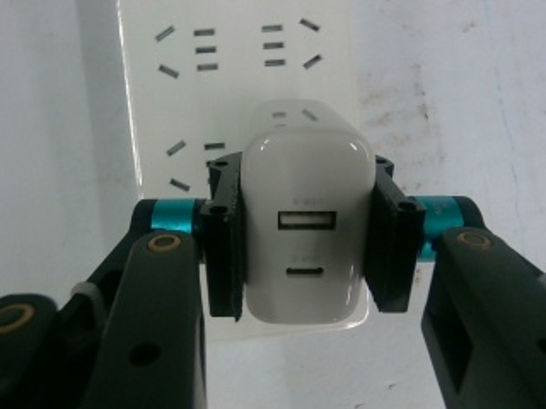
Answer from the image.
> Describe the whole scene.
A black gripper with teal parts holds a white charger between its two jaws. A white power strip with several sets of socket slots lies behind it on a pale, slightly marked surface.
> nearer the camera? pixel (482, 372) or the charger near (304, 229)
pixel (482, 372)
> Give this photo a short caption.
Gripper holding a white USB charger
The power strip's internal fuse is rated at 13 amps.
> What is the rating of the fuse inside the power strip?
13 amps
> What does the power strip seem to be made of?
It seems to be made of glossy white plastic.
